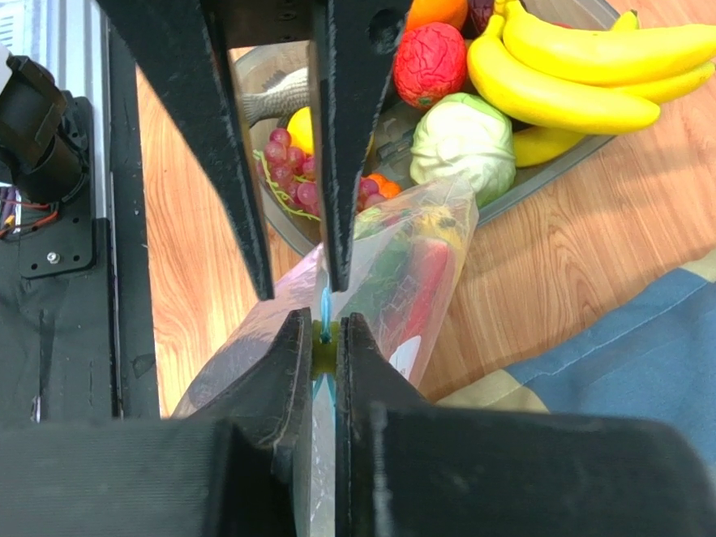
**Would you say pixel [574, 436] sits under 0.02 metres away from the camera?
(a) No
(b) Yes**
a

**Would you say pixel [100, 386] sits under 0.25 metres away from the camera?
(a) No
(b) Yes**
a

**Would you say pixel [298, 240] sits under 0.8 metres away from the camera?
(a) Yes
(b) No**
a

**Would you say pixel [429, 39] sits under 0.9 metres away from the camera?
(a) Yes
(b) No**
a

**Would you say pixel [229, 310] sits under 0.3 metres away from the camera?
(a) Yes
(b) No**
b

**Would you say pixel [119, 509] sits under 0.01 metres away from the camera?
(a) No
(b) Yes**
a

